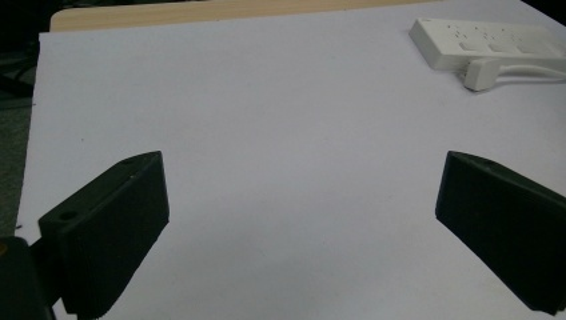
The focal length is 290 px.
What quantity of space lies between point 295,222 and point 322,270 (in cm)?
4.1

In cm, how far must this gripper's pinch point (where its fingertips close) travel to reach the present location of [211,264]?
12.3

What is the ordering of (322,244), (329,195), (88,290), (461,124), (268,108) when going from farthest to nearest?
(461,124) → (268,108) → (329,195) → (322,244) → (88,290)

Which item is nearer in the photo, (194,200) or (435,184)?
(194,200)

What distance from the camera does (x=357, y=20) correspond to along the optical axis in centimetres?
43.4

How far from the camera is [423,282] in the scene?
8.33 inches

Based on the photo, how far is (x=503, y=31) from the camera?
41.9 cm

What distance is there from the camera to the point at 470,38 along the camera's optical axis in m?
0.394

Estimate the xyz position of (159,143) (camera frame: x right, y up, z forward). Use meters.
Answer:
(-0.109, 0.015, 0.254)

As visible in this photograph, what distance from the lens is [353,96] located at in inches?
12.84

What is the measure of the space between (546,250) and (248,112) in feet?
0.832

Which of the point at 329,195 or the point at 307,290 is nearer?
the point at 307,290

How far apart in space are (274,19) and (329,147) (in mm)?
232

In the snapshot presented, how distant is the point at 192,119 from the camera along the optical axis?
0.906 feet

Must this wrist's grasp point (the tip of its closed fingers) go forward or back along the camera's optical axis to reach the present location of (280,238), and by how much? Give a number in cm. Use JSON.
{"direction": "forward", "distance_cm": 10.4}

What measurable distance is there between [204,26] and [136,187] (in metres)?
0.354

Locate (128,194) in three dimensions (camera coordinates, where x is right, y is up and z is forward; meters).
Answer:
(-0.039, -0.009, 0.073)

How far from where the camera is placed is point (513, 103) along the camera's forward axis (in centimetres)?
35.9

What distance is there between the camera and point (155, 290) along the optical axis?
0.186 metres

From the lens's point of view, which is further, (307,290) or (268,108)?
(268,108)

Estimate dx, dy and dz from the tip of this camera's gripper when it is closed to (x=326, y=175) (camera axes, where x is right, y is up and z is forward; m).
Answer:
(0.029, -0.006, 0.144)

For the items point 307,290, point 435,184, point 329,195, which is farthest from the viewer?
point 435,184

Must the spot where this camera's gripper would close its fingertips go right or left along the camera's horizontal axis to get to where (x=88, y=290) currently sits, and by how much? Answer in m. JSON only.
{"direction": "left", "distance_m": 0.051}

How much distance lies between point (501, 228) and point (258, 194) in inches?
7.09

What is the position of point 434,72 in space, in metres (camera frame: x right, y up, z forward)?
(0.198, 0.115, 0.377)

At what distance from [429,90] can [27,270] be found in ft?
1.281

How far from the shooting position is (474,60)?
1.150 feet
